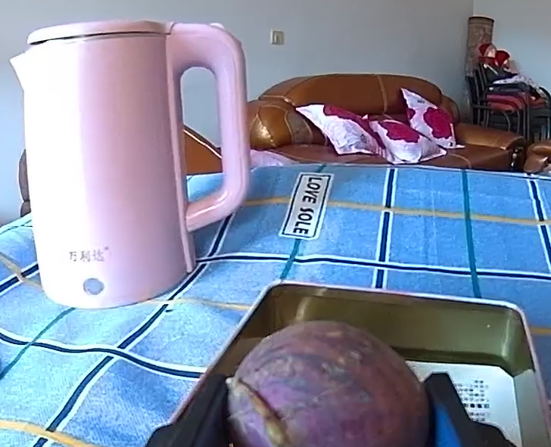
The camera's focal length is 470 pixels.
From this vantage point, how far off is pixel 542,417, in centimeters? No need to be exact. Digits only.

15

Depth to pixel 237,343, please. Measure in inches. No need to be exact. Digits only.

9

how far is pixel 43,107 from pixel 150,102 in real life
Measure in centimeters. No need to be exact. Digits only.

8

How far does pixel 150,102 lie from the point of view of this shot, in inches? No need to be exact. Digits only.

13

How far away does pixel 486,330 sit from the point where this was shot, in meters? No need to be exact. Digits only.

0.24

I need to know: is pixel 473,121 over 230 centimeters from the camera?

Yes.

